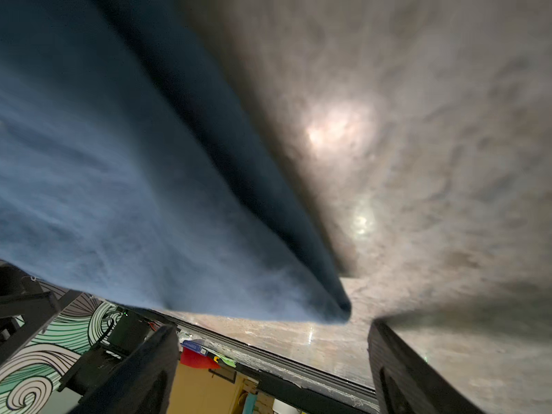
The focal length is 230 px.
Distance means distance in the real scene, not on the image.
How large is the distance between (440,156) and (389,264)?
0.04 meters

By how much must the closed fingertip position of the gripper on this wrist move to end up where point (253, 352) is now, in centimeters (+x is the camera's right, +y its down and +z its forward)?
(-3.0, 14.9, 24.5)

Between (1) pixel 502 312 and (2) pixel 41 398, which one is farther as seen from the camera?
(2) pixel 41 398

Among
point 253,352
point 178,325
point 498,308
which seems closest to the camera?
point 498,308

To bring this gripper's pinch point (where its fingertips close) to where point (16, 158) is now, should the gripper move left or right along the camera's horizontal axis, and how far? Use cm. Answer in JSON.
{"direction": "left", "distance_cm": 6.0}

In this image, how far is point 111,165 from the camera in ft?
0.16

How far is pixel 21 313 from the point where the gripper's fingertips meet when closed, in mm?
190

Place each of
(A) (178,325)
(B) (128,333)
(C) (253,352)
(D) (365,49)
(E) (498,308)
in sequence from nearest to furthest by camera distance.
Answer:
(D) (365,49), (E) (498,308), (C) (253,352), (A) (178,325), (B) (128,333)

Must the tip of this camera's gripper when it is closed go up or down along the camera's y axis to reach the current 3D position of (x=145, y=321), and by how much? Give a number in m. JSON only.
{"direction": "down", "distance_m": 0.162}

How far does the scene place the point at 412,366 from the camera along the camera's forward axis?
0.07m

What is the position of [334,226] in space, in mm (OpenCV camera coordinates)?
(15, 5, 61)

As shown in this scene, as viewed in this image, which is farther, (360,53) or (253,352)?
(253,352)

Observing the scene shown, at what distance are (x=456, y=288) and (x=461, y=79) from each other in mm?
54

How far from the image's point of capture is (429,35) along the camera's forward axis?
0.03 metres

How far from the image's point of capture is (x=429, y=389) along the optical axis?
6.5cm

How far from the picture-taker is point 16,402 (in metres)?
0.53

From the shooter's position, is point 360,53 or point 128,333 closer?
point 360,53

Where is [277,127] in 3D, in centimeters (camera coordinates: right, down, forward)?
(0.0, -1.4, 4.5)

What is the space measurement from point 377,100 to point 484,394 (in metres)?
0.17

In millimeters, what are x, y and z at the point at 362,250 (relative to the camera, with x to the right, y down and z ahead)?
(24, 11, 65)

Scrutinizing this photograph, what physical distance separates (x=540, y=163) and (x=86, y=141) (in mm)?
81

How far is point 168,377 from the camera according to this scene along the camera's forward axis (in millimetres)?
90

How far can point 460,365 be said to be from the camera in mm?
106

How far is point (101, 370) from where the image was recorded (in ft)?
1.37

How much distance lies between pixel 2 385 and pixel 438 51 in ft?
2.93

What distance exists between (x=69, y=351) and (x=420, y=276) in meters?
0.88

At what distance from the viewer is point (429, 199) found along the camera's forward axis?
0.05 meters
